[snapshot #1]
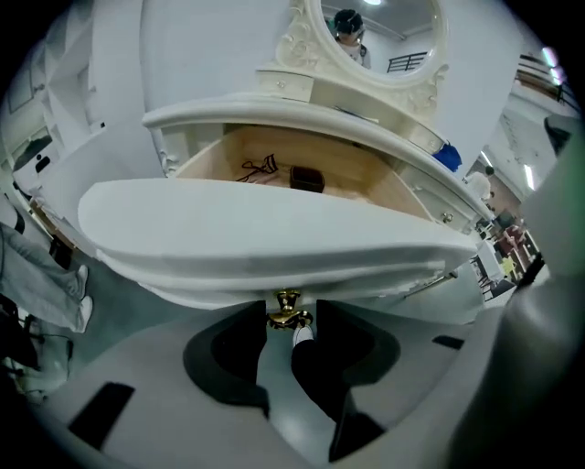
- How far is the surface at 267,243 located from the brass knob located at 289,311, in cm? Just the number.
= 4.8
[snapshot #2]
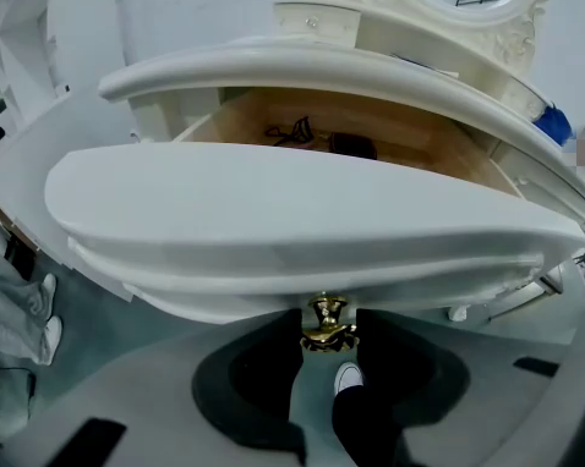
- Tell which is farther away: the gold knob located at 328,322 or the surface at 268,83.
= surface at 268,83
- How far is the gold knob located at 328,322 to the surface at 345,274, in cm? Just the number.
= 2.7
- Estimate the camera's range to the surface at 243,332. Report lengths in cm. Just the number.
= 6.8
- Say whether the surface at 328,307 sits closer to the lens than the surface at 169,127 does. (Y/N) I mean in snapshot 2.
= Y.
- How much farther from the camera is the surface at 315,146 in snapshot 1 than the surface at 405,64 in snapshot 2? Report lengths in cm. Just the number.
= 15.1
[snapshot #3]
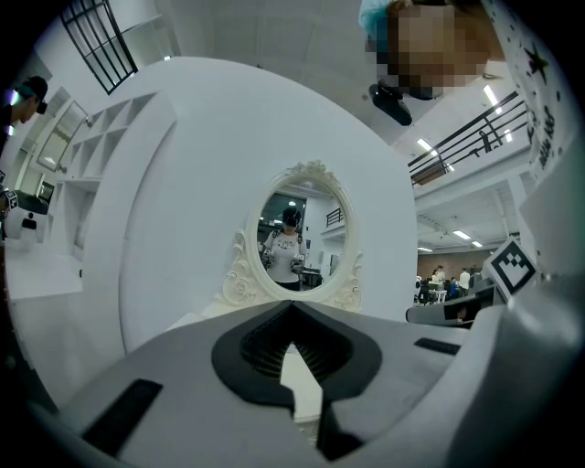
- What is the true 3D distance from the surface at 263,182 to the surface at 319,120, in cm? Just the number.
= 66.2
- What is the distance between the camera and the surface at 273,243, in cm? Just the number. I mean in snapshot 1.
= 6.9
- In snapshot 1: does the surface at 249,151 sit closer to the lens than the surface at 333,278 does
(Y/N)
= N.
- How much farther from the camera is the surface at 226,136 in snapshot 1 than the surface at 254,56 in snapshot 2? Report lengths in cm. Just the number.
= 7.6
